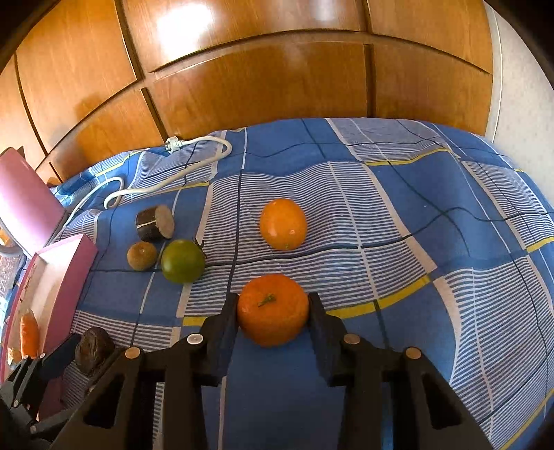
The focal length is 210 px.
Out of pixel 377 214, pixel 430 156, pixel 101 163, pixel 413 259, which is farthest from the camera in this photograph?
pixel 101 163

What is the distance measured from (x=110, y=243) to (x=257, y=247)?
17.9cm

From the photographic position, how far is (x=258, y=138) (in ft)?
0.898

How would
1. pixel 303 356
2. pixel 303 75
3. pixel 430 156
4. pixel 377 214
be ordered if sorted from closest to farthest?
pixel 303 356 → pixel 377 214 → pixel 430 156 → pixel 303 75

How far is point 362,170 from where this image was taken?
198mm

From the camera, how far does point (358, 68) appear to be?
0.248 meters

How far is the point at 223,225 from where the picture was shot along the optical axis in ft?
0.594

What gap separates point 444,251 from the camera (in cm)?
11.5

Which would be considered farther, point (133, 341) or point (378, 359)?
point (133, 341)

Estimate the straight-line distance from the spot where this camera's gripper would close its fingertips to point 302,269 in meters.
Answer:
0.028

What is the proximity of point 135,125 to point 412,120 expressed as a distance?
52.1 centimetres

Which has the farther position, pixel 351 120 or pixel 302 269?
pixel 351 120

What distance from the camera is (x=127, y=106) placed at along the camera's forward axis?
0.883 feet

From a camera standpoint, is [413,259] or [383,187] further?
[383,187]

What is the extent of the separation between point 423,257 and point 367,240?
4.5cm

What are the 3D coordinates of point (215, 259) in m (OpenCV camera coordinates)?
(-0.044, 0.014, 0.159)

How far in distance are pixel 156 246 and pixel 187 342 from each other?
5.27 inches

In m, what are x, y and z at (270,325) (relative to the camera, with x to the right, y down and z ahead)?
(-0.001, 0.039, 0.093)

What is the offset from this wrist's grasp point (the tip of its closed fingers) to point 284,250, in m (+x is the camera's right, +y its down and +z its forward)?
(0.007, -0.030, 0.021)

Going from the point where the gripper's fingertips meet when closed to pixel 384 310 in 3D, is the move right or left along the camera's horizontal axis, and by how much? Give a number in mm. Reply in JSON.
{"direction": "right", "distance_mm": 66}

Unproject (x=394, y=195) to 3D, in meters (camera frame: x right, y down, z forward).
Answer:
(0.112, -0.042, 0.170)

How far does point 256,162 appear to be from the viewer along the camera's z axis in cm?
23.2

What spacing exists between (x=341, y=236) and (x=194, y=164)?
0.664 feet

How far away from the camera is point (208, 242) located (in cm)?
17.3

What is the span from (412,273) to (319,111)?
31.6cm

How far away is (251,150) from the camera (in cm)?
25.2

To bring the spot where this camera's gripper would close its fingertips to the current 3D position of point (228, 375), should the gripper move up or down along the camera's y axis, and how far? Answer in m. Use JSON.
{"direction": "down", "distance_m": 0.039}
